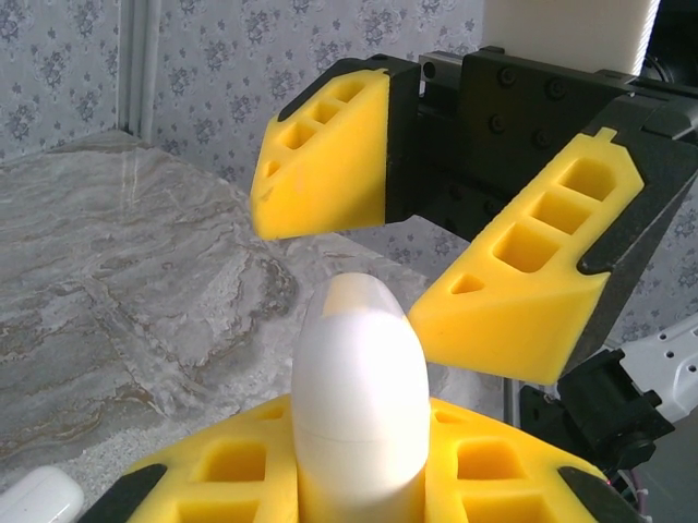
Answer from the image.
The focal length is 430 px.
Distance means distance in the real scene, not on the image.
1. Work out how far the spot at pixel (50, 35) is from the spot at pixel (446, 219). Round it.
65 cm
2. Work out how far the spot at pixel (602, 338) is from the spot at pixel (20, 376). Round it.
42 cm
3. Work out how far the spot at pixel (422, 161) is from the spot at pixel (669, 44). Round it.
11 cm
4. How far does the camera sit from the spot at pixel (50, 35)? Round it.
56 cm
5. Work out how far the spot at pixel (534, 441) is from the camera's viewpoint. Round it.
7 cm
